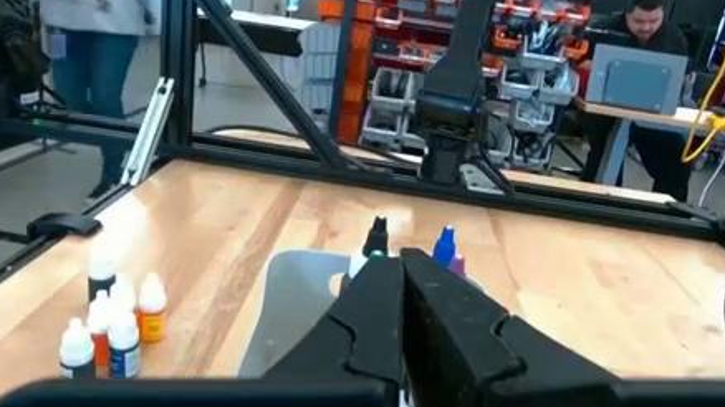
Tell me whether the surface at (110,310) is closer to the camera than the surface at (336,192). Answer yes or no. Yes
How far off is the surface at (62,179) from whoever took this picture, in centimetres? 263.1
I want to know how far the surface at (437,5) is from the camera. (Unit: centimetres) 221.6
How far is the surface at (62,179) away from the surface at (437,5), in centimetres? 200.9
